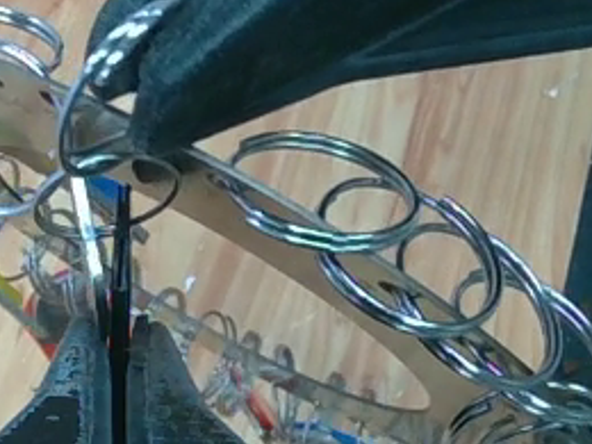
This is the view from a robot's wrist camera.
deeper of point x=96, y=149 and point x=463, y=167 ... point x=463, y=167
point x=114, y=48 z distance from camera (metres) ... 0.10
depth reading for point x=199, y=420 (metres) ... 0.10
